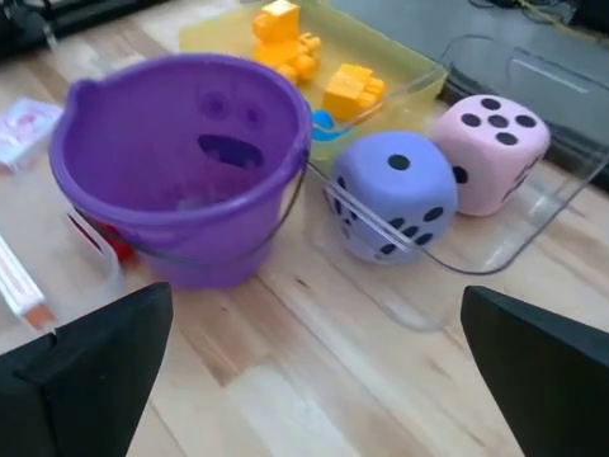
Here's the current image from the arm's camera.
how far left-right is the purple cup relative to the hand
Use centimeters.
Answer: left 9.8 centimetres
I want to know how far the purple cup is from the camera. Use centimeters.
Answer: roughly 36.8 centimetres
